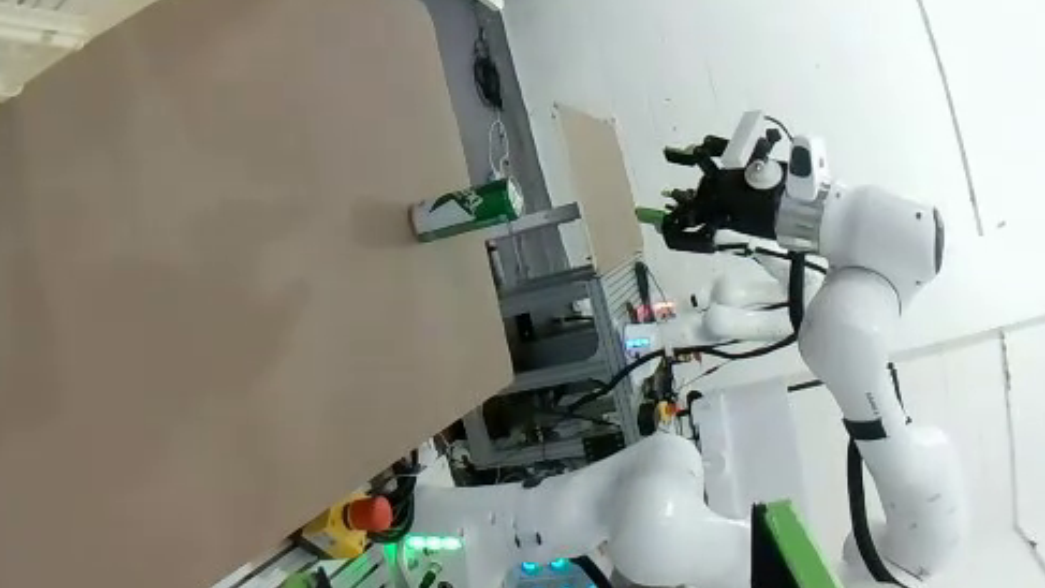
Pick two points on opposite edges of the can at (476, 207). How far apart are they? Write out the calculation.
Actual size ≈ 13.8 cm
Opposite edges: (413, 223), (521, 196)
Apparent size = √((521 − 413)² + (223 − 196)²) = 111 px
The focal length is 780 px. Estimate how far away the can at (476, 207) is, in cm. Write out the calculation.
Distance from the camera = focal length × actual size / apparent size = 780 × 13.8 / 111 = 97.0 cm
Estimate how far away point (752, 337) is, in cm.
275.2
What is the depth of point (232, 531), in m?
0.537
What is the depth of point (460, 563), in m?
0.973
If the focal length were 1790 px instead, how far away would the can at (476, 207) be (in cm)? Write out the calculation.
Distance from the camera = focal length × actual size / apparent size = 1790 × 13.8 / 111 = 222.5 cm
